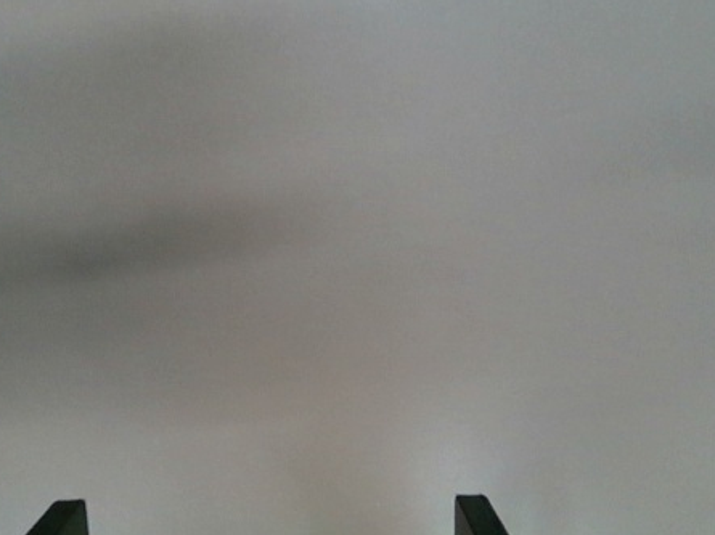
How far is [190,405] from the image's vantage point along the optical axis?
1.676 feet

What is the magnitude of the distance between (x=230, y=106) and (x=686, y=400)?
461 mm

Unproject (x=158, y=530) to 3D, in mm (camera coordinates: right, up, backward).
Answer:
(-190, -251, -572)

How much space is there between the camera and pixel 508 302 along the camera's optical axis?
49.8 cm

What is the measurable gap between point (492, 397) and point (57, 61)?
42.0cm

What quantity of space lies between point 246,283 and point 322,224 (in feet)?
0.242

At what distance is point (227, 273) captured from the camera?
46.1 centimetres

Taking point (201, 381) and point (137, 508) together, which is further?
point (137, 508)

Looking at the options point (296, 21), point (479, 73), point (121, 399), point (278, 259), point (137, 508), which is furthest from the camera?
point (137, 508)

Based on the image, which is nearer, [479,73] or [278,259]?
[479,73]

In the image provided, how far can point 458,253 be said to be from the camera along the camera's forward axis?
47.4 cm

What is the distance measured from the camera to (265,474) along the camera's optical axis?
1.813ft

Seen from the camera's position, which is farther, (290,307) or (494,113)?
(290,307)

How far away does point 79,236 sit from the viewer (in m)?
0.435

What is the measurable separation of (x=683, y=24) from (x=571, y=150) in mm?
101

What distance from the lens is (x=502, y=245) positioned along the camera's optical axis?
475mm

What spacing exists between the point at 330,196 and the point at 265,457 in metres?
0.247

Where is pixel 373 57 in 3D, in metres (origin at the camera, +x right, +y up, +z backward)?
(0.010, 0.136, -0.406)

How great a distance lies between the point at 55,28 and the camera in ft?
1.229

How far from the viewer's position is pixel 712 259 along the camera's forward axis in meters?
0.499

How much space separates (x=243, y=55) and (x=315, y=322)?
0.205 metres

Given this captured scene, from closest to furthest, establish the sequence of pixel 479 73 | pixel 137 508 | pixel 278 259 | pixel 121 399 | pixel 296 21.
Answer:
pixel 296 21 < pixel 479 73 < pixel 278 259 < pixel 121 399 < pixel 137 508

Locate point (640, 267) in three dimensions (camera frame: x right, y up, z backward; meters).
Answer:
(0.218, 0.000, -0.496)
